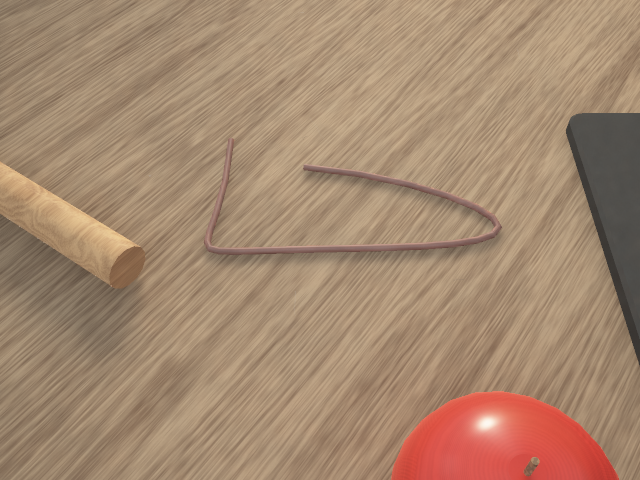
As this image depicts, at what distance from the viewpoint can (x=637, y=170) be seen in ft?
1.239

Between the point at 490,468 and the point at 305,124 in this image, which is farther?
the point at 305,124

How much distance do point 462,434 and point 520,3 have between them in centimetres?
39.6

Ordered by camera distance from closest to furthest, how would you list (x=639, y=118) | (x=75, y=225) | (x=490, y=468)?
(x=490, y=468)
(x=75, y=225)
(x=639, y=118)

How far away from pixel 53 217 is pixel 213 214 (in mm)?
85

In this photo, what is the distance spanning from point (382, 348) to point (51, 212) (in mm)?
188

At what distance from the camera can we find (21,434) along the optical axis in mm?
296

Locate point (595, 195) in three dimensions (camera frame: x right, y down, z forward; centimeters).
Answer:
(15.5, -2.5, 36.7)

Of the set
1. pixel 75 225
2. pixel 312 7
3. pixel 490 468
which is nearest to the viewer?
pixel 490 468

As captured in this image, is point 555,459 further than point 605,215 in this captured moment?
No

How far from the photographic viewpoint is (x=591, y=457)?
8.50 inches

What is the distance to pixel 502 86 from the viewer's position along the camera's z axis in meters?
0.446

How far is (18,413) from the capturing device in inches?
11.92

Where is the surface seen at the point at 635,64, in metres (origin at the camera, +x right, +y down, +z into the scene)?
(0.222, -0.123, 0.458)

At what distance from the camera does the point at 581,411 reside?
0.299m

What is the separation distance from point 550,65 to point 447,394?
26.9cm

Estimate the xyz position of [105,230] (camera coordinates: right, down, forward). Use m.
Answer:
(-0.112, -0.005, 0.340)

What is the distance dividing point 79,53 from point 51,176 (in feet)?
0.411

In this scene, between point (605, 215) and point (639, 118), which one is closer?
point (605, 215)

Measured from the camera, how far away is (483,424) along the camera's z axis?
22.1 cm

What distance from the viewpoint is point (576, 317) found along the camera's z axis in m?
0.331

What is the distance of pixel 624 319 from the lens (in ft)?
1.081

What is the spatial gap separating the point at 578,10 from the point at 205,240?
13.62 inches
